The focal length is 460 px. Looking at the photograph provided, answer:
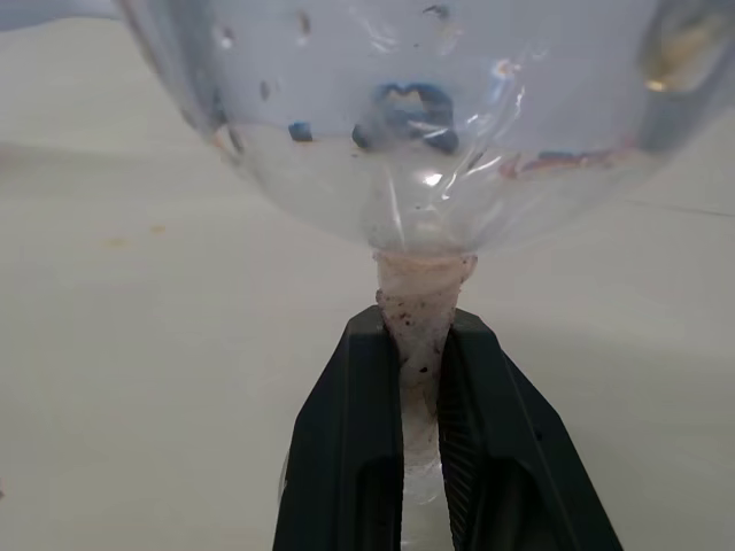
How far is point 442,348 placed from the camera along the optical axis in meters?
0.079

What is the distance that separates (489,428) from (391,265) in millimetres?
29

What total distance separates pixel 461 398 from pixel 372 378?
0.54 inches

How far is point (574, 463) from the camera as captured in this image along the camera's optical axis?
61 mm

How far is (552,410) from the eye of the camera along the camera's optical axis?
6.7 cm

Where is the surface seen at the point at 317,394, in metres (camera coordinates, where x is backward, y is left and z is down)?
(-0.070, 0.007, 0.018)

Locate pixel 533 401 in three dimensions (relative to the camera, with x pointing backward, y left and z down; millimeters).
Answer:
(-68, -26, 19)

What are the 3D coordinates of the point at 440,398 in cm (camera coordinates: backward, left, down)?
(-8.1, -1.4, 2.2)

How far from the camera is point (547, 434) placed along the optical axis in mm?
64

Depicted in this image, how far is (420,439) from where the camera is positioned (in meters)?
0.087

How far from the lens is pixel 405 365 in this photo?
7.8 cm

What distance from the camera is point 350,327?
0.081 m

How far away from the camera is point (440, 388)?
81mm

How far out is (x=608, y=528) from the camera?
0.057 metres
